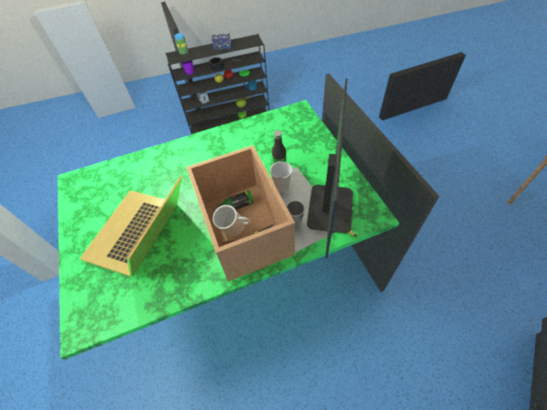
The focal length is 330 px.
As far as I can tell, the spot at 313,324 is 1.87 metres from the camera.
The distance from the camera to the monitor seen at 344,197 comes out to 1.34 metres.
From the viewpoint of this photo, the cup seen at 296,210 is 1.29 metres away.
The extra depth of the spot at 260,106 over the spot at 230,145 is 1.24 metres.
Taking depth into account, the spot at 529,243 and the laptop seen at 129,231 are 2.32 metres apart.
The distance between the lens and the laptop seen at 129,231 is 1.30 metres.
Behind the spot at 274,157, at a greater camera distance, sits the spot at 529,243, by 0.75 metres.
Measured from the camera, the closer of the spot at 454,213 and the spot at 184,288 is the spot at 184,288.
